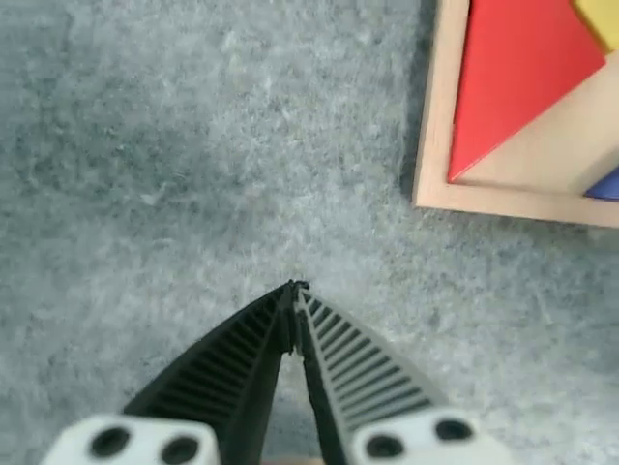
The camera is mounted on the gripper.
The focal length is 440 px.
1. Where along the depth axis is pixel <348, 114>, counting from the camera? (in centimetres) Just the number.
17.1
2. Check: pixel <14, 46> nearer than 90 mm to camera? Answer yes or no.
No.
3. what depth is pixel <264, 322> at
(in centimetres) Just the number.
11.5
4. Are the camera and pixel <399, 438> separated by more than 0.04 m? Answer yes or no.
Yes.
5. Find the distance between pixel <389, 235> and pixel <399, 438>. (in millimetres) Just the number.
110
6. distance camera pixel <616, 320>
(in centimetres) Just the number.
17.4
